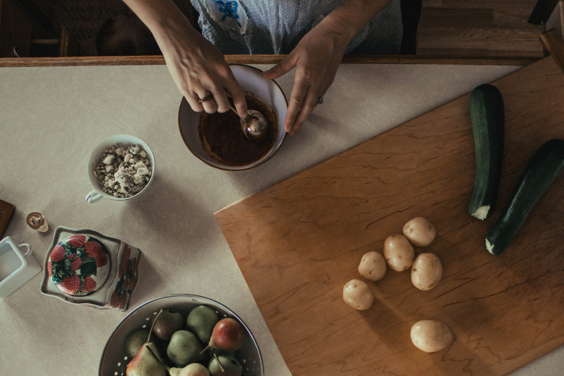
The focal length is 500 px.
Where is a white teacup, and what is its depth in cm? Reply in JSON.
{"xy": [96, 159], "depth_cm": 72.1}
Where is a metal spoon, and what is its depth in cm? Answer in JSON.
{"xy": [253, 124], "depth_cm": 71.9}
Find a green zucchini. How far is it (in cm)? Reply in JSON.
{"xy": [486, 147], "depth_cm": 73.4}
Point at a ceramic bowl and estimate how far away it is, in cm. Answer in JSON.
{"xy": [250, 87], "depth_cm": 74.1}
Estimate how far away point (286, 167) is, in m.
0.775
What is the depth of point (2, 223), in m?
0.757
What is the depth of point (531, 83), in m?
0.758
